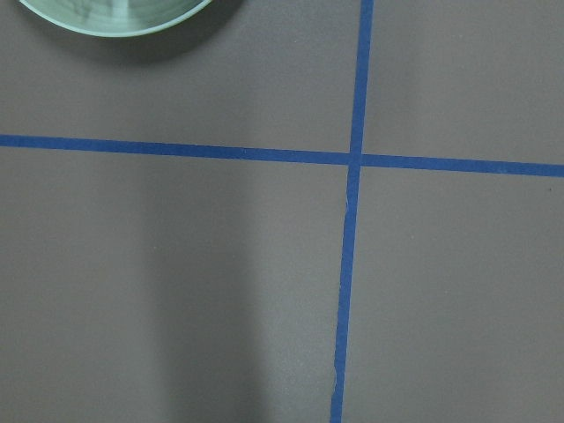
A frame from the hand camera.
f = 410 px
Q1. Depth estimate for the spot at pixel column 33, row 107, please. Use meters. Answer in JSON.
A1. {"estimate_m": 0.348}

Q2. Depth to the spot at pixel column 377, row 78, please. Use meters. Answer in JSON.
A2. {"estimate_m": 0.338}

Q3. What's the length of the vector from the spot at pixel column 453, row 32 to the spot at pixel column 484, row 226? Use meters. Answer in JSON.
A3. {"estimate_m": 0.164}

